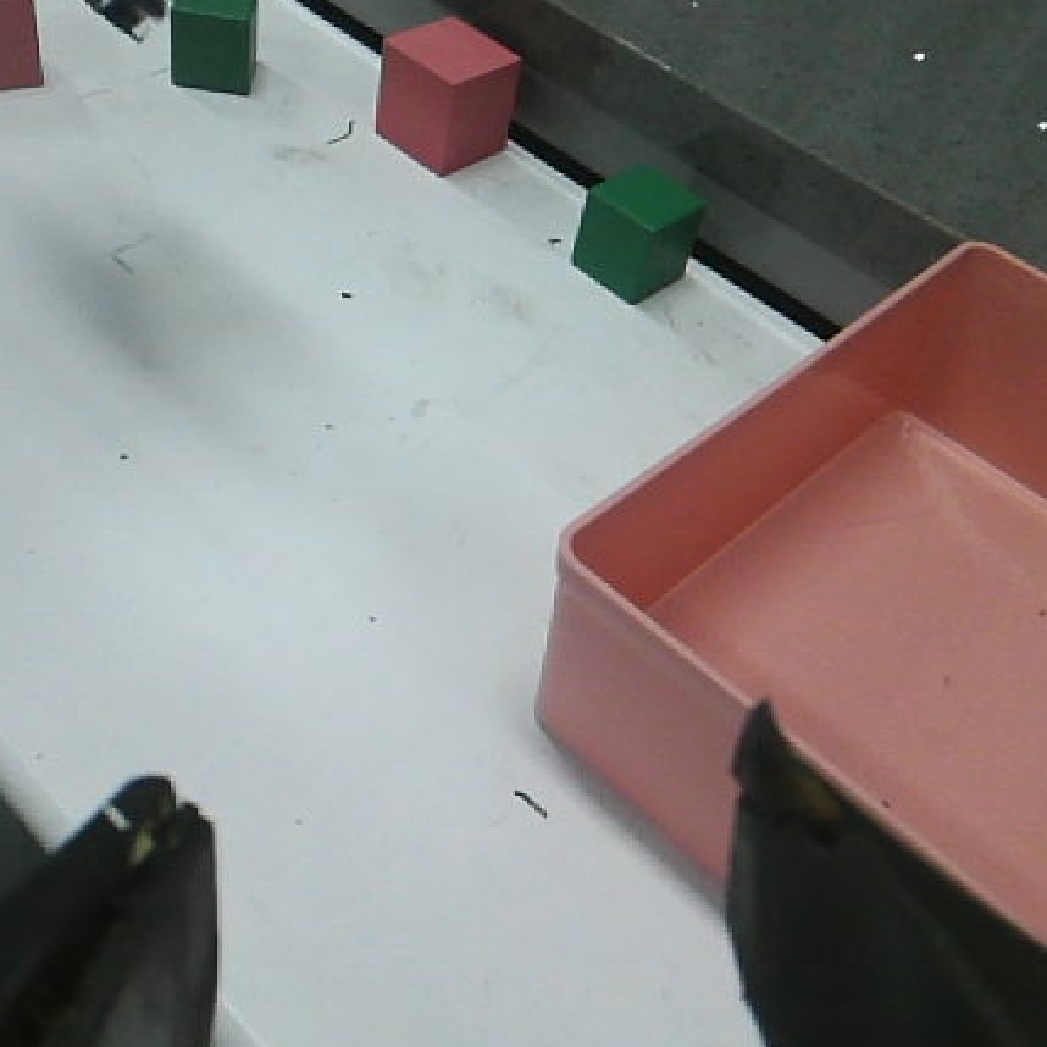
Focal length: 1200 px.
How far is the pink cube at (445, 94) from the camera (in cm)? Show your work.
Real span ~ 9.0 cm
Edges: (435, 168), (456, 21)
Apparent span = sqrt((456 - 435)**2 + (168 - 21)**2) = 148 px
Distance from the camera = focal length * real span / apparent span = 1200 * 9.0 / 148 = 73.0 cm
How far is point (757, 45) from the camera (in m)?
0.696
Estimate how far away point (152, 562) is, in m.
0.503
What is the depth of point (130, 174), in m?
0.686
